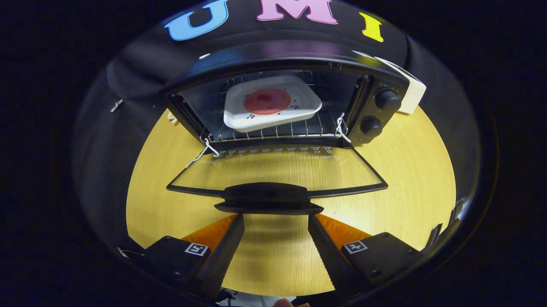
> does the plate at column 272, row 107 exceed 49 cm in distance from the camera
No
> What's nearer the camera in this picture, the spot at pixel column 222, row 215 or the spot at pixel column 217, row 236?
The spot at pixel column 217, row 236
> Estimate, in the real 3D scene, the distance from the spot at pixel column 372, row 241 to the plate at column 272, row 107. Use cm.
22.9 cm
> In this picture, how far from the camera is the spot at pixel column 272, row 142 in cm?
24.5 cm
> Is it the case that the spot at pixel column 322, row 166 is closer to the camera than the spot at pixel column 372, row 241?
No
